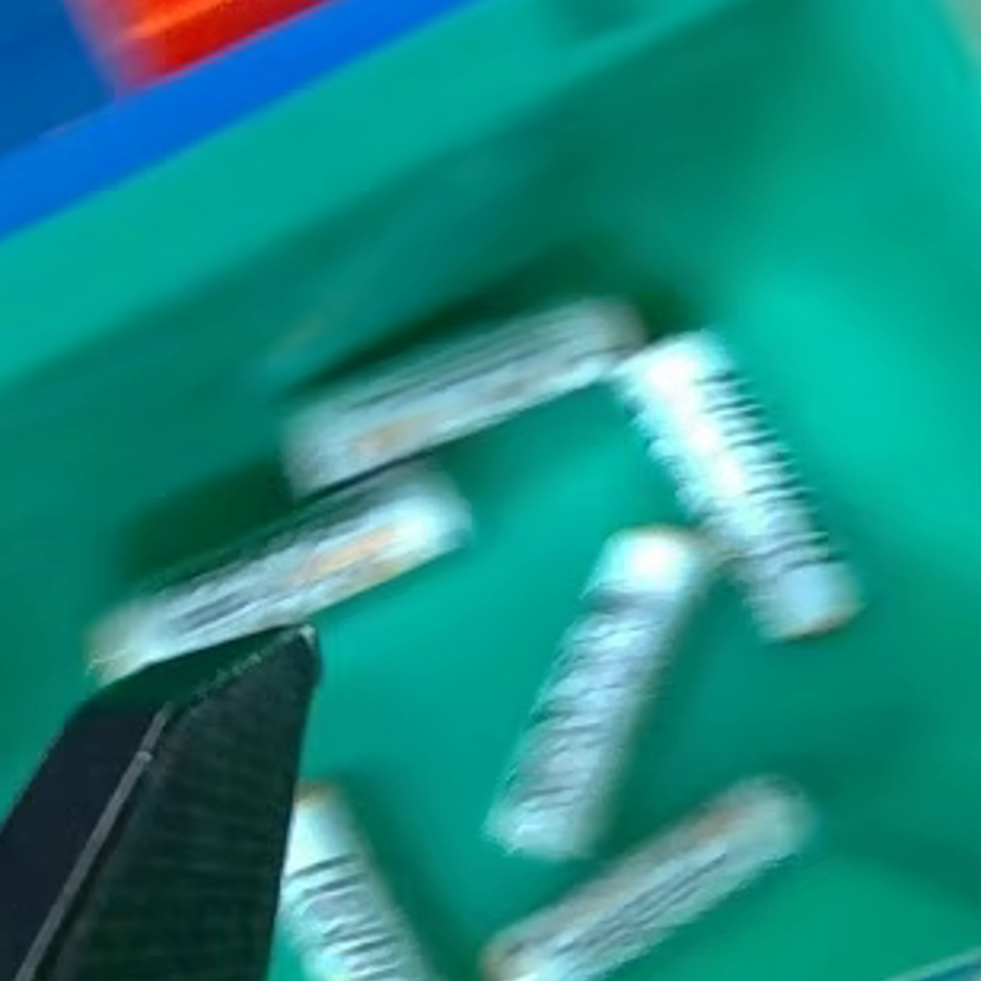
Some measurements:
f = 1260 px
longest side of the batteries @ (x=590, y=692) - 5 cm
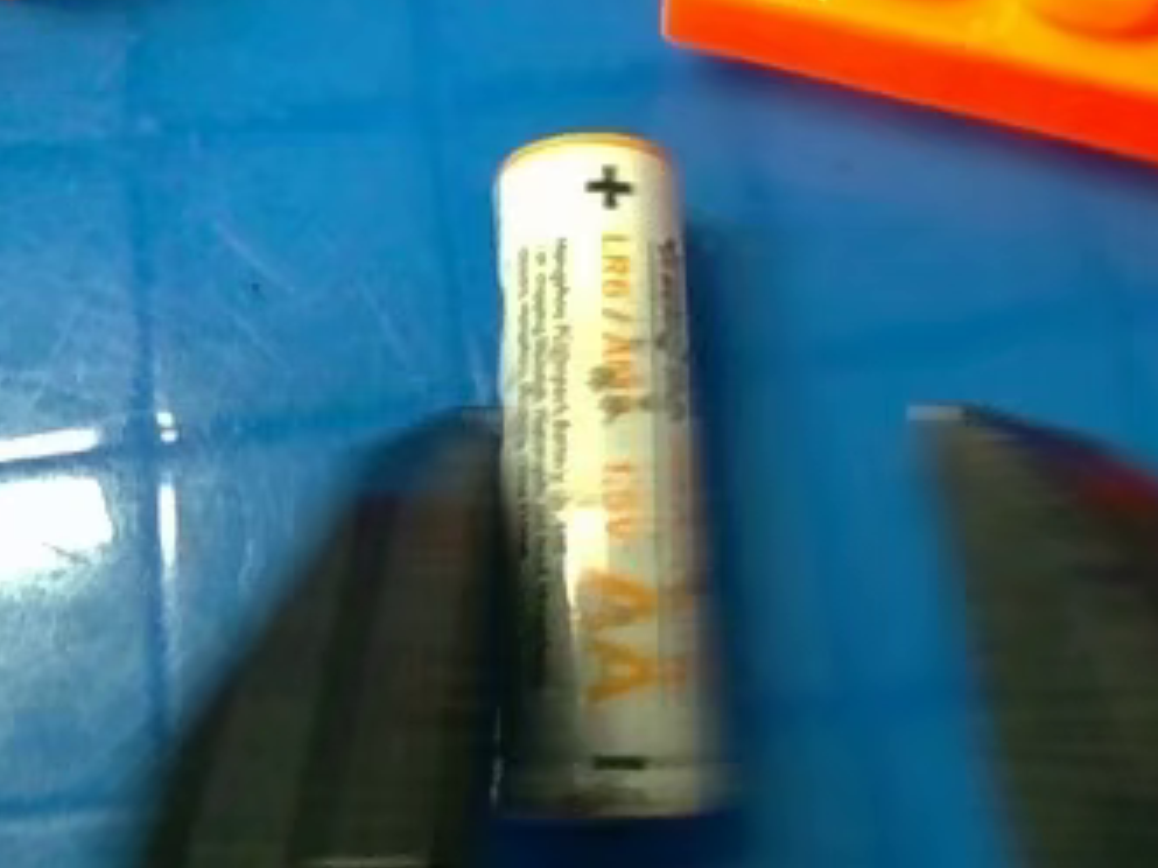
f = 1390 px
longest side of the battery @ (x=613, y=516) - 5 cm
